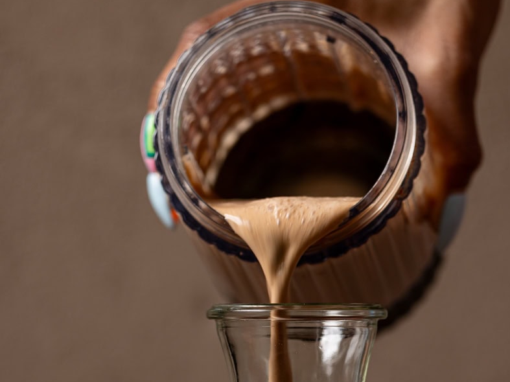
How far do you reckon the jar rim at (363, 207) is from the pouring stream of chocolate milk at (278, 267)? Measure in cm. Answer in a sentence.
The 3D distance between the jar rim at (363, 207) and the pouring stream of chocolate milk at (278, 267) comes to 3.9 cm.

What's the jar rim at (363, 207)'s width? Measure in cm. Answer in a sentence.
The breadth of the jar rim at (363, 207) is about 9.9 cm.

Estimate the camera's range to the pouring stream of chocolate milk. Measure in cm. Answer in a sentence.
Relative to the camera, the pouring stream of chocolate milk sits at a depth of 64.7 cm.

